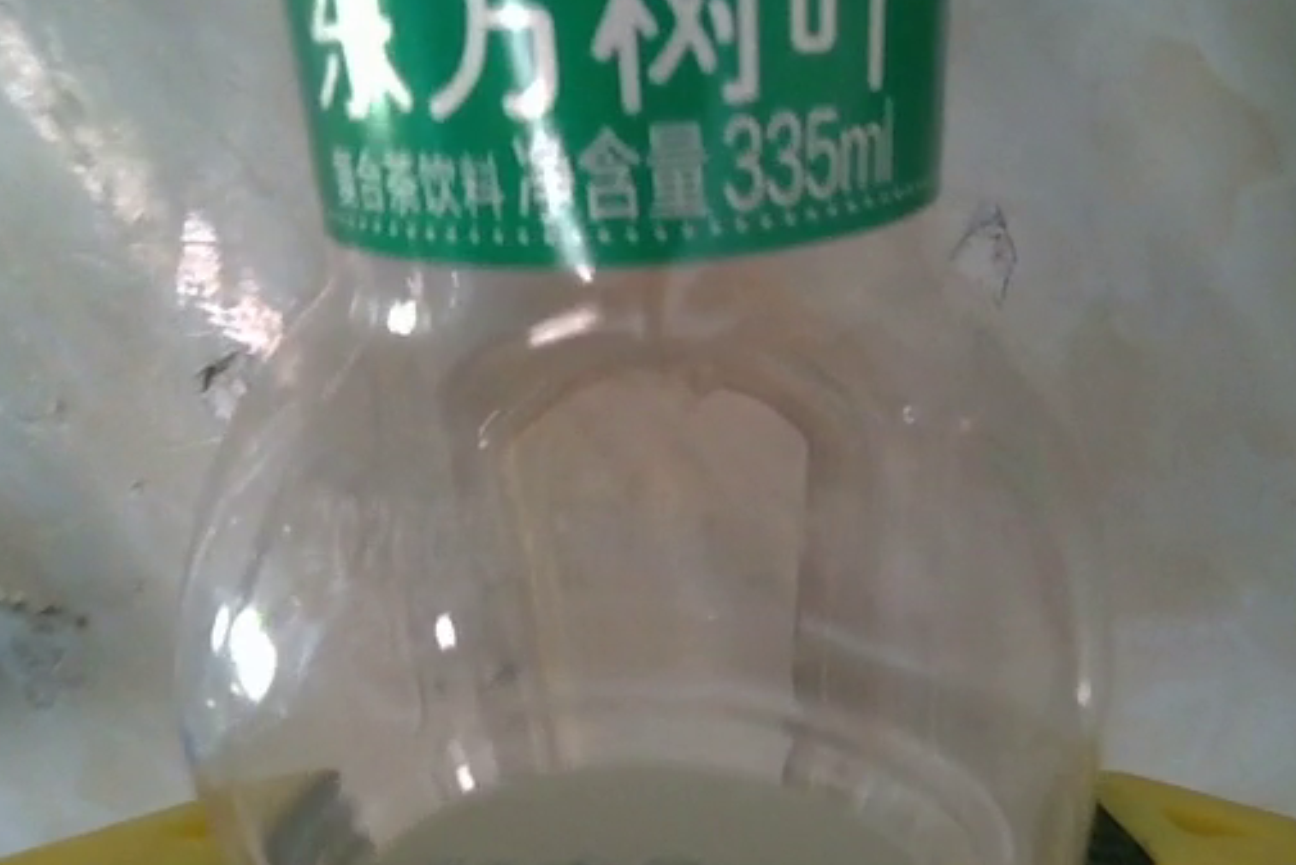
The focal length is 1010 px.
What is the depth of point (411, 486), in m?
0.105
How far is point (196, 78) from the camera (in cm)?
8.9
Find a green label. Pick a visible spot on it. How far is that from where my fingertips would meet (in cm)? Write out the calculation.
Where the fingertips would meet: pixel (705, 823), depth ≈ 9.3 cm
Green label: pixel (627, 47), depth ≈ 7.0 cm
Forward = object depth − fingertip depth = 7.0 − 9.3 = -2.3 cm
Right of the fingertips ≈ -0.6 cm
Down from the fingertips ≈ -6.3 cm
Total distance = √(forward² + right² + down²) = √((-2.3)² + (-0.6)² + (-6.3)²) = 6.7 cm
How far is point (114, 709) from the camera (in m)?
0.119
